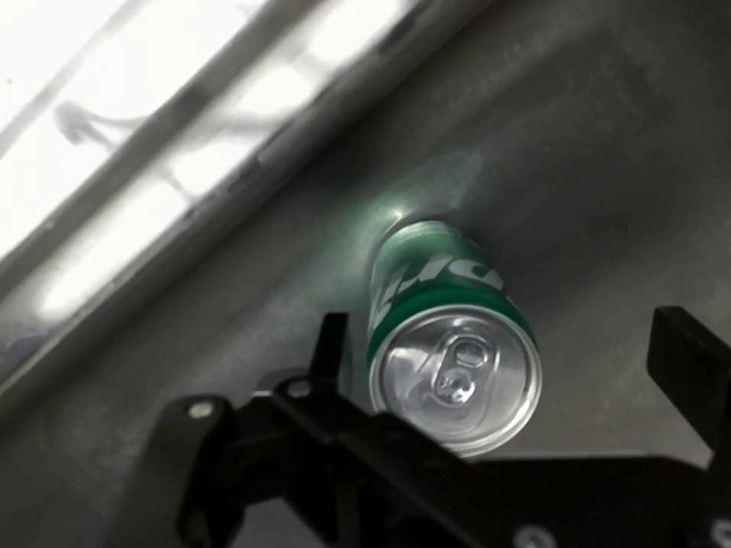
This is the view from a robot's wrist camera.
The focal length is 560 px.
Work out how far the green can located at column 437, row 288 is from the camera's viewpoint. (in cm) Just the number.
17.5

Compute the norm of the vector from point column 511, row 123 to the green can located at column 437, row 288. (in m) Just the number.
0.106

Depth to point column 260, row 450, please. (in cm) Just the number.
10.9

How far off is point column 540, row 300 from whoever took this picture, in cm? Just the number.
27.0

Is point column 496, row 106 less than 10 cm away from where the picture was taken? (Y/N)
N

